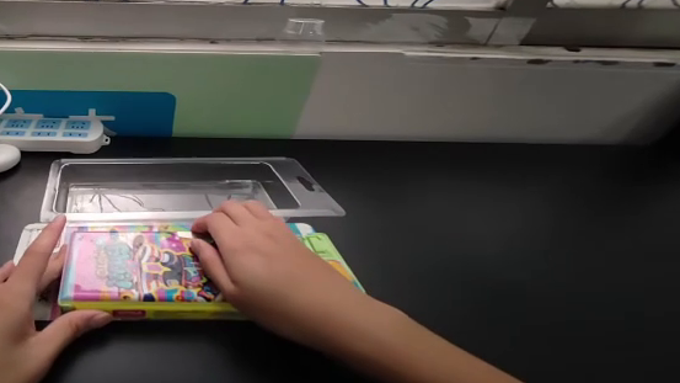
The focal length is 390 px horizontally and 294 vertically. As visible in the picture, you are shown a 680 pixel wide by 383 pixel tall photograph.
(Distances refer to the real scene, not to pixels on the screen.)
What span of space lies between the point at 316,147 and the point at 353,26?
239 mm

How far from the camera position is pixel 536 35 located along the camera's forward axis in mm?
736

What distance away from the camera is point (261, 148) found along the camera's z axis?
610 millimetres

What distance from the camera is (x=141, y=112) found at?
0.502 meters

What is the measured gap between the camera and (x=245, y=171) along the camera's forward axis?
50.1cm

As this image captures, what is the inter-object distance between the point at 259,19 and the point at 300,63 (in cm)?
10.2

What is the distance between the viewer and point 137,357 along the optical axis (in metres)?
0.312

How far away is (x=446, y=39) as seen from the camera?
26.39 inches

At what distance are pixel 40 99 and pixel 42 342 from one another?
38.5 cm

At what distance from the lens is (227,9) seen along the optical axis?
1.614 feet

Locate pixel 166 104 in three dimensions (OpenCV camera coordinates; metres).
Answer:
(-0.206, -0.143, 0.507)

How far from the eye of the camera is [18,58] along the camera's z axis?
0.365 metres

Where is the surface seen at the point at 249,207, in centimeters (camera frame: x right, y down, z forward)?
(-6.6, 2.3, 35.8)

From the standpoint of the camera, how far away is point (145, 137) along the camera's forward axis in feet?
1.764

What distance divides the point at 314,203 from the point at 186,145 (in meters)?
0.238

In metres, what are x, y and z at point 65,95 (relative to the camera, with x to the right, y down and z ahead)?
(-0.335, -0.149, 0.434)
